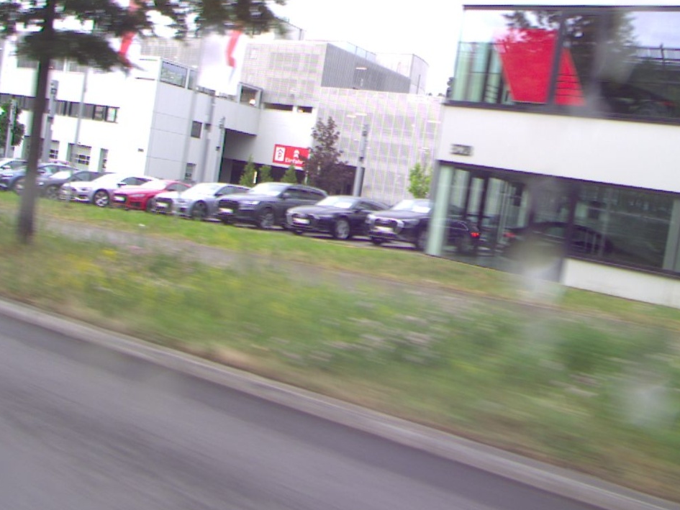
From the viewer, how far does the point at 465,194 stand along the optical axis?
20.2 metres

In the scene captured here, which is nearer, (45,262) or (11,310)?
(11,310)

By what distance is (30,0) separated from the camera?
34.1 ft

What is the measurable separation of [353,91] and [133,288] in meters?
66.9

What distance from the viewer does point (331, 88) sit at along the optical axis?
77.4 meters

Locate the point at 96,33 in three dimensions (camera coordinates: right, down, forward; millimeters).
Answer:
(-3804, -3371, 11535)

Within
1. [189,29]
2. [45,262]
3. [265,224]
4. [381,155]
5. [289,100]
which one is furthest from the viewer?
[289,100]

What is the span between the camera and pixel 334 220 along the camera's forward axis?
72.2ft

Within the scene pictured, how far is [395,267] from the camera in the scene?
596 inches

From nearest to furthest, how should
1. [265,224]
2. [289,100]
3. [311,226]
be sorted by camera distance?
1. [311,226]
2. [265,224]
3. [289,100]

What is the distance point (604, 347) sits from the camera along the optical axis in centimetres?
637

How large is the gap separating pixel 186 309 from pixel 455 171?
12500mm

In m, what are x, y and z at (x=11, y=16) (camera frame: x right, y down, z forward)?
(-4.69, -3.33, 10.69)

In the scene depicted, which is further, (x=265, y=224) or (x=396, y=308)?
(x=265, y=224)

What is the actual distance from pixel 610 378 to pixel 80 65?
29.0ft

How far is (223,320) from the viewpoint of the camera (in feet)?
24.4

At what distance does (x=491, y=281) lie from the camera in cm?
1424

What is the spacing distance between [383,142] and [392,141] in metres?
1.19

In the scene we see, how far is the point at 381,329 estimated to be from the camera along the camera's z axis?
6596 mm

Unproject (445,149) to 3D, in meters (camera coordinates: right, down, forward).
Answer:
(2.82, -2.70, 18.61)

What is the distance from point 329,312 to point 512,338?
195cm

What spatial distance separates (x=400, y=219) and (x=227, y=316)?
43.6ft

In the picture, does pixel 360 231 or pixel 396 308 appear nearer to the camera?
pixel 396 308
